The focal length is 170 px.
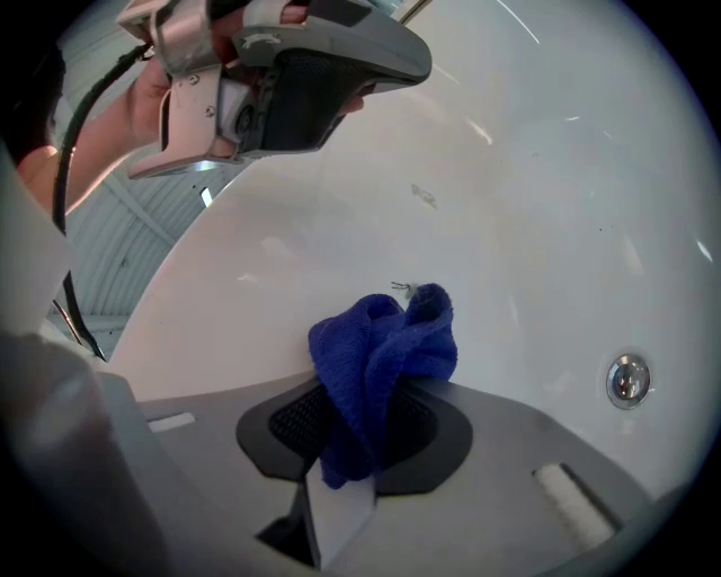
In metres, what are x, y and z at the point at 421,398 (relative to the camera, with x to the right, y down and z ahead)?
(0.027, 0.049, 0.064)

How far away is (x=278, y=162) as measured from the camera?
19.8 centimetres

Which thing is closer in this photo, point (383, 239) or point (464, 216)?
point (383, 239)

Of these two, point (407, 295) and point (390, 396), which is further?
point (407, 295)

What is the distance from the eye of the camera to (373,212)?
22.1 centimetres

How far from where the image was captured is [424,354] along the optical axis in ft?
0.278

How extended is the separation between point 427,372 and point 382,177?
289mm

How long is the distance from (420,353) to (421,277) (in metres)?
0.144

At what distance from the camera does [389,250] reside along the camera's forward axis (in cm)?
20.8

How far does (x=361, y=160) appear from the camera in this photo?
0.255 meters

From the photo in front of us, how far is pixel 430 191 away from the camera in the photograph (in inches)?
11.58

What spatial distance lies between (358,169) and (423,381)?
29.3 centimetres

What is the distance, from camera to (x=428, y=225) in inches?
9.99

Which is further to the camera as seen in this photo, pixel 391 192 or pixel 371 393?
pixel 391 192

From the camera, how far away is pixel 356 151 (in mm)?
262

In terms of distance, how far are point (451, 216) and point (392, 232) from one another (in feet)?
0.514

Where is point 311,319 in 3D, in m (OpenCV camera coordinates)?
(-0.044, 0.030, 0.150)
